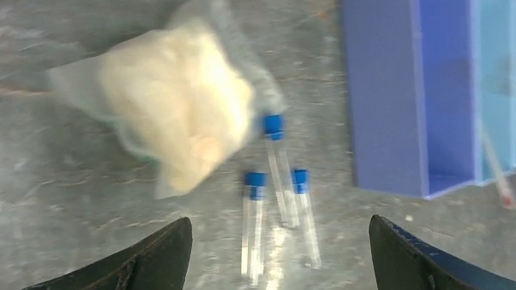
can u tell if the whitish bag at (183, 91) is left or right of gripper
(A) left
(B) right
A
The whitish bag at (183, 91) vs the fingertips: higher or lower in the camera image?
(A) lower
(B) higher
B
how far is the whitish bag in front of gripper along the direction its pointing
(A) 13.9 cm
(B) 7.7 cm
B
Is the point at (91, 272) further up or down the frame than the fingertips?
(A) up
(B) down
B
